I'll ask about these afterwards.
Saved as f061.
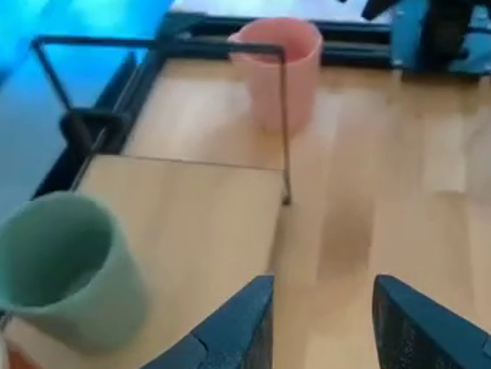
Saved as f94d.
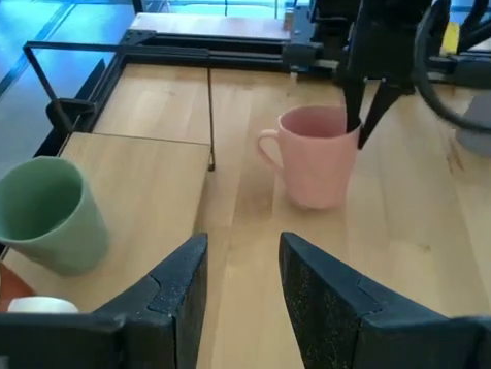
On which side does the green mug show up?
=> left
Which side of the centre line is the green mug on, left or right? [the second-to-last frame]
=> left
